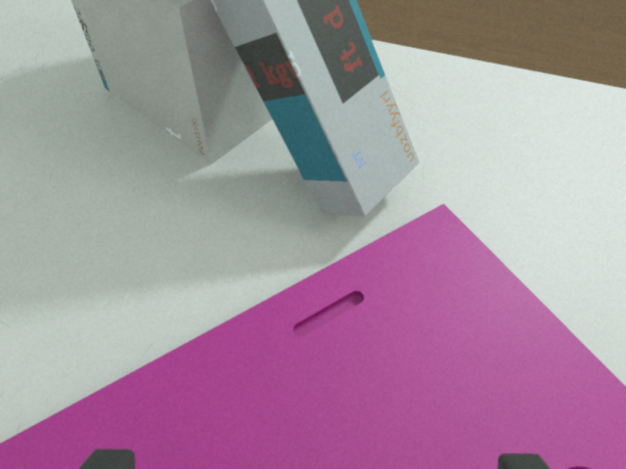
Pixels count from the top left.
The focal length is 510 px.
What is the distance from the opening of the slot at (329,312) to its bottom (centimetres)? 0.4 cm.
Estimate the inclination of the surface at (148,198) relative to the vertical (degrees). 90 deg.
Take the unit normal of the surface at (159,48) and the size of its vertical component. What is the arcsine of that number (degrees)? 0 deg.
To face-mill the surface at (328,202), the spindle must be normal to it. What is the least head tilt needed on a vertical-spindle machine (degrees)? 90 deg.
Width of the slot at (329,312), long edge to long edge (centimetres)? 0.6 cm.
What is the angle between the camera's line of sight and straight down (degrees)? 35 deg.
